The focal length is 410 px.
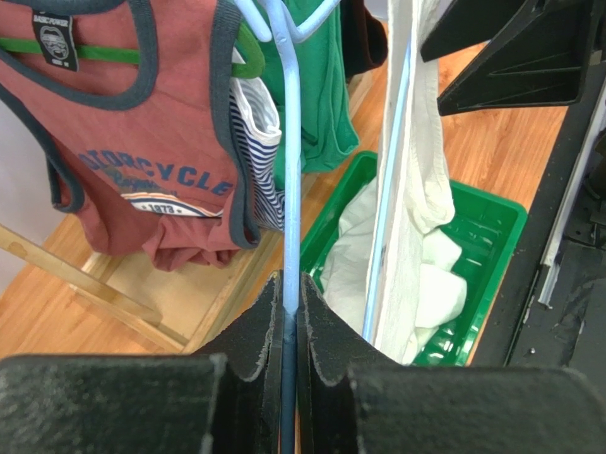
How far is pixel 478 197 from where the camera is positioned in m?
0.561

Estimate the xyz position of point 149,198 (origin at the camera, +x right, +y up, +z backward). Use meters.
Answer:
(-0.194, 0.035, -0.511)

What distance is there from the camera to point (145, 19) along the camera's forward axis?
0.872 feet

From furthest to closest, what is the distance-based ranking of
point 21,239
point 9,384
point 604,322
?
point 604,322 > point 21,239 > point 9,384

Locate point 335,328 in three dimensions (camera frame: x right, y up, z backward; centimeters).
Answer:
(0.7, -2.3, -9.2)

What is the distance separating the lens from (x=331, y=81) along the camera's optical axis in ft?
1.562

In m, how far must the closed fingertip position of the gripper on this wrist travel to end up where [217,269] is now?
0.500

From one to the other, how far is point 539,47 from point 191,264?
1.760ft

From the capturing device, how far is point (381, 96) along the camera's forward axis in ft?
2.445

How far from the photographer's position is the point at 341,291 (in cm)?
48.4

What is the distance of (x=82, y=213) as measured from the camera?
0.526 m

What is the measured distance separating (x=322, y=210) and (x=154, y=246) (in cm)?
23.8

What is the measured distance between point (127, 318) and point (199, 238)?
0.532 feet

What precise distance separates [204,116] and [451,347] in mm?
399

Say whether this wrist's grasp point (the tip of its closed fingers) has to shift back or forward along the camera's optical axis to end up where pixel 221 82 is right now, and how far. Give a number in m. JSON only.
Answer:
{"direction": "forward", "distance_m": 0.152}

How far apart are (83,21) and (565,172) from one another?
652 millimetres

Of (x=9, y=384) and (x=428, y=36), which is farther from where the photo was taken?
(x=428, y=36)

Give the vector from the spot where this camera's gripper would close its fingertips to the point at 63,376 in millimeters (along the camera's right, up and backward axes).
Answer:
(-15, 8, 117)

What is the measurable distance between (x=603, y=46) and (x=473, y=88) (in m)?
0.073

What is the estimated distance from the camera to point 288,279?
0.124 meters

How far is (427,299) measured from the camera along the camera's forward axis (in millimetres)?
489

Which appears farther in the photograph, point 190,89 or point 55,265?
point 55,265

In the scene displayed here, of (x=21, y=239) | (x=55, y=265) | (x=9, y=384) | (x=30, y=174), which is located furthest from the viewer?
(x=30, y=174)

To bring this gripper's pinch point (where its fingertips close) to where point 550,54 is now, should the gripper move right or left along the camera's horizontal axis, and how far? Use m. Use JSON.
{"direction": "right", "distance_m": 0.147}

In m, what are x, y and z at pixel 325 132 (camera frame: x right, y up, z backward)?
(0.030, 0.128, -0.555)

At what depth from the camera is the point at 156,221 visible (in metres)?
0.574

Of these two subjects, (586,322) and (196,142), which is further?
(586,322)
